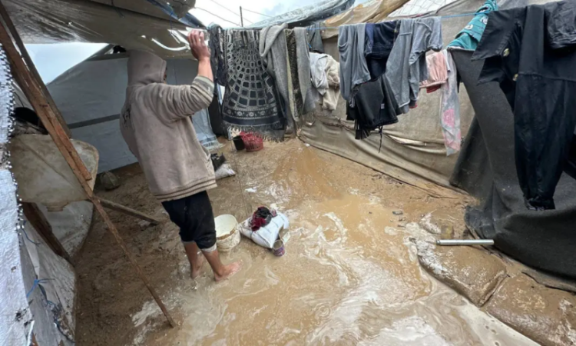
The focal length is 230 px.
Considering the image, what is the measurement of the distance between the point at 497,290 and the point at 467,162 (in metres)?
1.82

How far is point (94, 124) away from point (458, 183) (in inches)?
263

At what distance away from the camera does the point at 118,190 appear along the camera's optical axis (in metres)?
4.29

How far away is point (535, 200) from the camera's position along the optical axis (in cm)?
153

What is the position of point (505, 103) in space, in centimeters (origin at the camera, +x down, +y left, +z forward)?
(-68, -212, 227)

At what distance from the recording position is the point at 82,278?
2.40 meters

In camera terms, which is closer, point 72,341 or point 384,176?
point 72,341

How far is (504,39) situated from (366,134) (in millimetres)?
1147

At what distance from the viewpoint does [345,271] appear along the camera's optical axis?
242 centimetres

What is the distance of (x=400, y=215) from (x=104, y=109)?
586 centimetres

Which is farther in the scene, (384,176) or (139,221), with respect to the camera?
(384,176)

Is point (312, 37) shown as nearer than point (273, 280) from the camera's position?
No

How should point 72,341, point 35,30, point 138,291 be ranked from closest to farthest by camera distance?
point 72,341, point 138,291, point 35,30

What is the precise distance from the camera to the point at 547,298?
2004 mm

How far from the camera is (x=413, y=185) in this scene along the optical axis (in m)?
3.81

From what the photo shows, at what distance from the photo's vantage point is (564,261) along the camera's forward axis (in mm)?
2055

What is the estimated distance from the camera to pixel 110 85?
477cm

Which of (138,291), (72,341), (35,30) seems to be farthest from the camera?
(35,30)

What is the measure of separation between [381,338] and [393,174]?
2.85 metres

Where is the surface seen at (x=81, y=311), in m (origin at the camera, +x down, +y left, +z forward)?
(1.25, 1.86, 2.09)

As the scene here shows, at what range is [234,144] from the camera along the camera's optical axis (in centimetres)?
587

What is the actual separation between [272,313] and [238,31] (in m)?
2.39

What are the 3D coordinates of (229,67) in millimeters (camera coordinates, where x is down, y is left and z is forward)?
(-875, 487, 1932)
